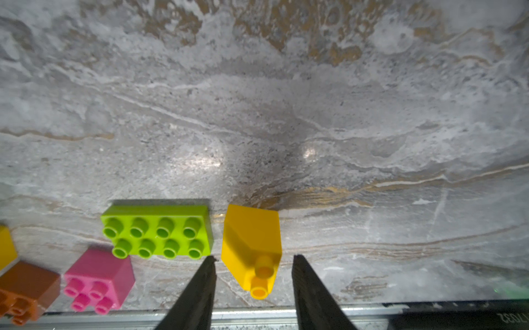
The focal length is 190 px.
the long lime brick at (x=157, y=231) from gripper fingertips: 6.2 cm
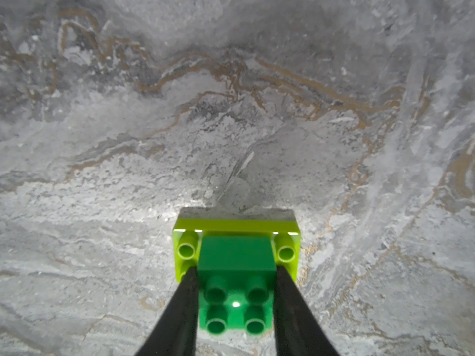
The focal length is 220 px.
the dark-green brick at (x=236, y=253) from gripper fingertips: 1.3 cm
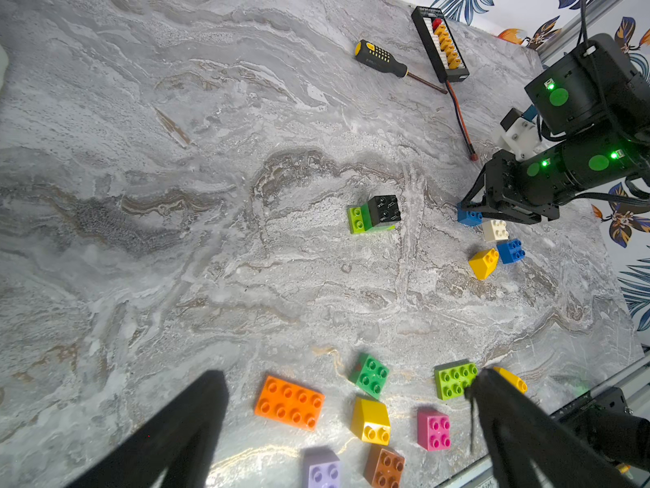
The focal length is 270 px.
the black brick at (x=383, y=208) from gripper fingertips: 25.7 cm
